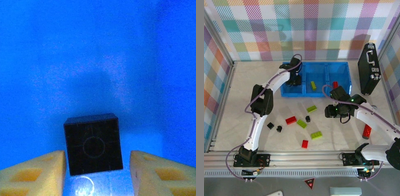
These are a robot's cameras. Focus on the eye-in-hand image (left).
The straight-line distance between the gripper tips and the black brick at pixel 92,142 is 10 mm.
